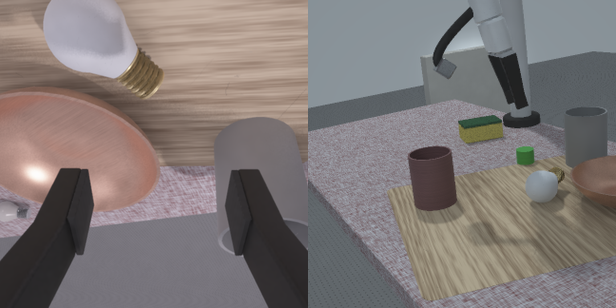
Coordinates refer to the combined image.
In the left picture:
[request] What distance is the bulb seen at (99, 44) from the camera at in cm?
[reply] 18.3 centimeters
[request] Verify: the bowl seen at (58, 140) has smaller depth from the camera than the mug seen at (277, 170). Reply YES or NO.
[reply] NO
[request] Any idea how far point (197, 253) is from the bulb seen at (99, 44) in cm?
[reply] 214.2 centimeters
